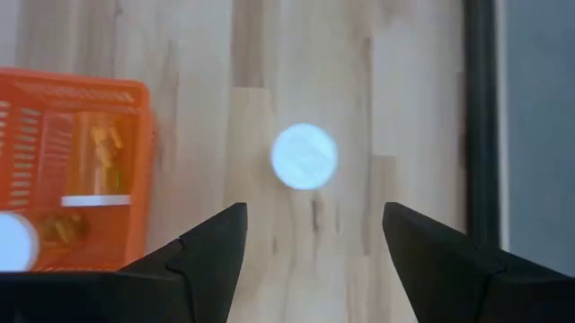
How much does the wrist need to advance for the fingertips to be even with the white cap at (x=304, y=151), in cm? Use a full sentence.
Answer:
The approach-axis offset between the TCP and the white cap at (x=304, y=151) is 9.0 centimeters.
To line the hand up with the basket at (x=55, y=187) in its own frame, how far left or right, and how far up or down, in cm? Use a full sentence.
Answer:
To center the basket at (x=55, y=187) on the tool axis, the gripper moves 20.1 centimeters to the left and 4.5 centimeters down.
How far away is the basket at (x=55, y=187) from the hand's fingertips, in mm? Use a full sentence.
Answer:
The Euclidean distance from the gripper fingertips to the basket at (x=55, y=187) is 237 millimeters.
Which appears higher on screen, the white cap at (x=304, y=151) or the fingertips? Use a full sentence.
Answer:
In the shot, the white cap at (x=304, y=151) appears higher than the fingertips.
